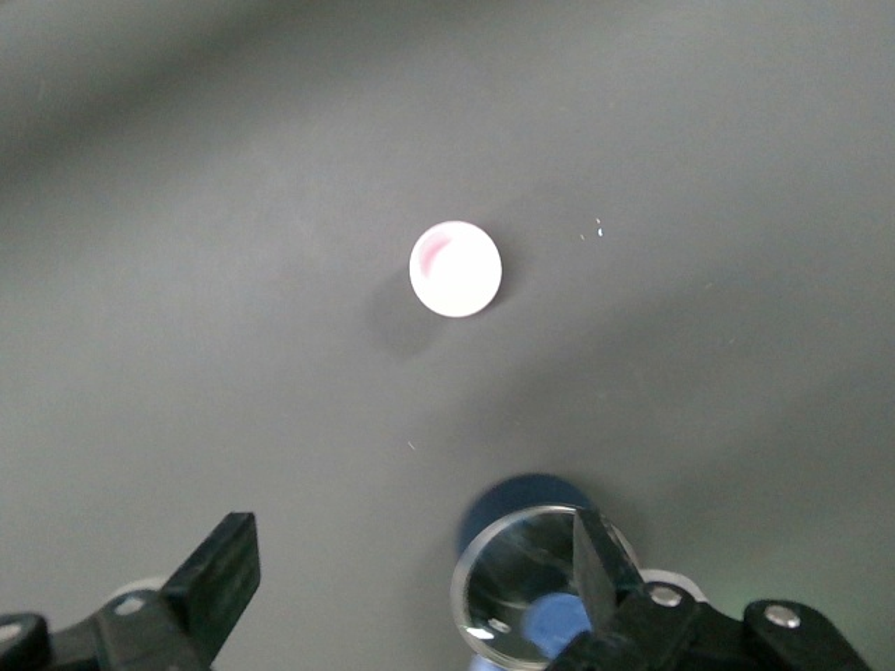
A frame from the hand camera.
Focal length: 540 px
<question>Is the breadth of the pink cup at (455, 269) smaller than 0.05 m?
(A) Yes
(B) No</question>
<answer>(B)</answer>
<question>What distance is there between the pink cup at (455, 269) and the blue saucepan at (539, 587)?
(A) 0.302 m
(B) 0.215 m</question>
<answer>(A)</answer>
